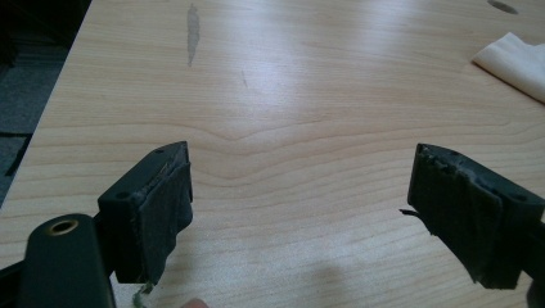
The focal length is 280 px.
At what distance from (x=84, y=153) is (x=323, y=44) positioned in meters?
0.193

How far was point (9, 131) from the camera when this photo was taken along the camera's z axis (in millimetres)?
909

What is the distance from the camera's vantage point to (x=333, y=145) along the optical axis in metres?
0.161

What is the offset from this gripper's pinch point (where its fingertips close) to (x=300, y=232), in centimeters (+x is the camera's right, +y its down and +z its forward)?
(0.2, 2.7, 0.8)

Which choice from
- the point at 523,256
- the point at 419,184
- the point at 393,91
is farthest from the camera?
the point at 393,91

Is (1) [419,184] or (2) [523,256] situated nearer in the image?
(2) [523,256]

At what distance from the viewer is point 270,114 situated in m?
0.167

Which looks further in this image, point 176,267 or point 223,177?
point 223,177

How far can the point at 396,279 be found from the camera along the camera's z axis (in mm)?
117

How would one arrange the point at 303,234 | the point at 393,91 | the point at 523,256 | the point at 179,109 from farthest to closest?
the point at 393,91
the point at 179,109
the point at 303,234
the point at 523,256

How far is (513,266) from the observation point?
0.215ft

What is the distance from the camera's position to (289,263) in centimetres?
11.2

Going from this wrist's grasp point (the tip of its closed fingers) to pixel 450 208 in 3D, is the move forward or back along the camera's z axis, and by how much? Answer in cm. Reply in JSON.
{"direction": "back", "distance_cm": 3.6}

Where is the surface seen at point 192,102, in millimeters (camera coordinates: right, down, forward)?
(-46, -30, 160)

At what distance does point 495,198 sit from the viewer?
64 mm

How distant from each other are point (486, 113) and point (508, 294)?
16.1 centimetres

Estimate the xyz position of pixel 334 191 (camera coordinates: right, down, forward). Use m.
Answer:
(0.031, 0.019, 0.140)

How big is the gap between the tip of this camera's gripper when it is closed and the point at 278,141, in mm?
43

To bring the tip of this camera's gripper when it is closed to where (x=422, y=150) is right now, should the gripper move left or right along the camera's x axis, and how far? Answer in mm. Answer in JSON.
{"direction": "right", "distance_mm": 39}

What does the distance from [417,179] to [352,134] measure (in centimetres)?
8.1

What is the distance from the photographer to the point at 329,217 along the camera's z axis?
130 millimetres

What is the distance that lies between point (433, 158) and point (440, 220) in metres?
0.018

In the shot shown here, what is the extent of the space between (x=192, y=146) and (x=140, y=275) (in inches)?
3.18

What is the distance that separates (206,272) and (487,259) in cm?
8.7

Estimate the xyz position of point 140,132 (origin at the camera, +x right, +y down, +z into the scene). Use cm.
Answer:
(-6.6, -1.1, 13.9)

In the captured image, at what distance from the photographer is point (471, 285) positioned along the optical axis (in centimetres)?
12.2

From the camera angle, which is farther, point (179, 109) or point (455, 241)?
point (179, 109)
